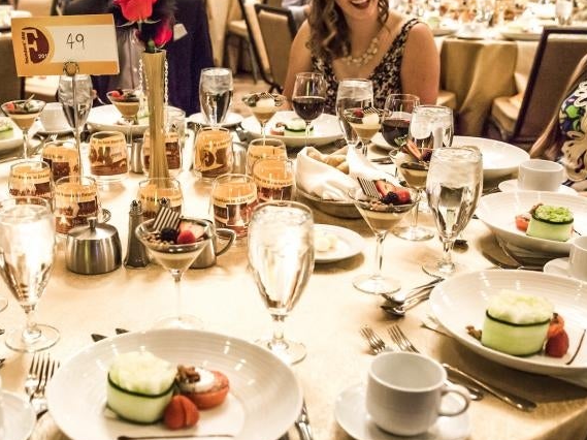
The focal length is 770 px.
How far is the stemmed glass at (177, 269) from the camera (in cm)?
123.1
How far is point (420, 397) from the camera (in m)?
0.97
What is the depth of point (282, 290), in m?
1.12
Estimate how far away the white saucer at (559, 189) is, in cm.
181.5
